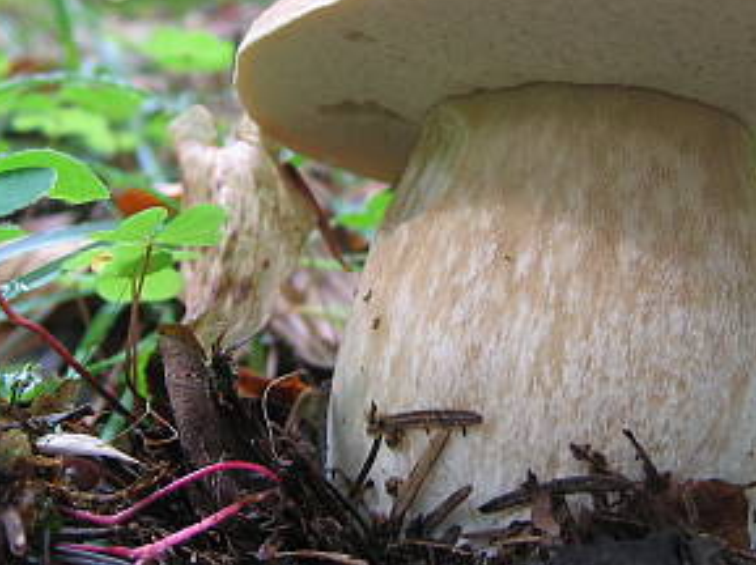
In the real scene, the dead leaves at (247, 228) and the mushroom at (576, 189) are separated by 6 centimetres, point to point.
